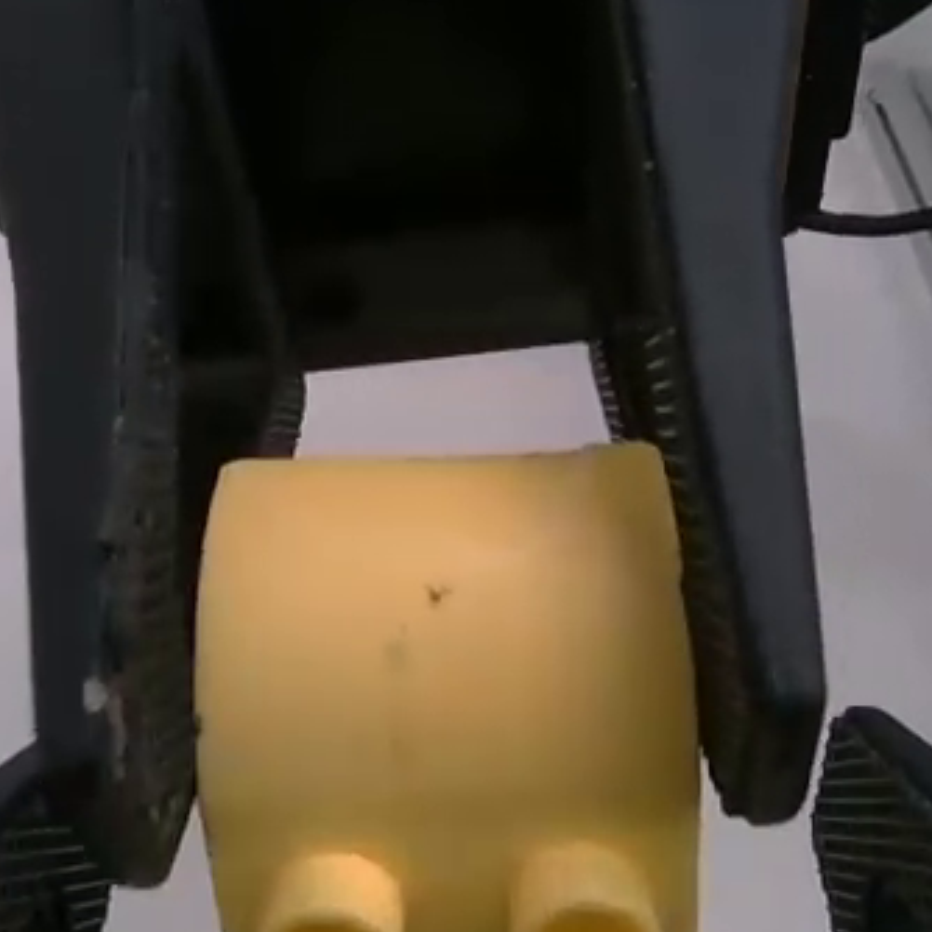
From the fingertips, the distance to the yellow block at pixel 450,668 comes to 2.9 centimeters.
